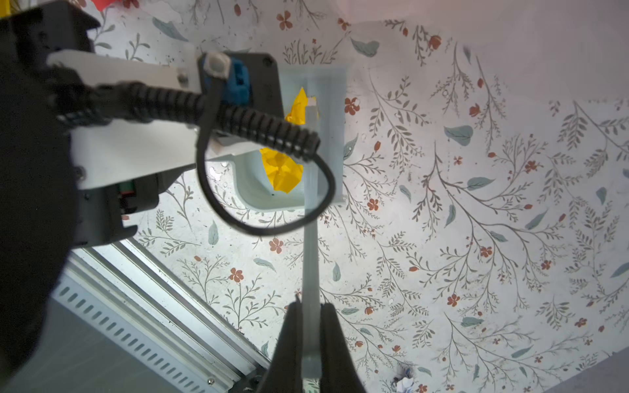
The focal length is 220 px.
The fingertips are 16.0 cm off the table.
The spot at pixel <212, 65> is 15.9 cm above the table.
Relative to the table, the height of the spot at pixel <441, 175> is 0.0 cm.
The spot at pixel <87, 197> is 13.6 cm above the table.
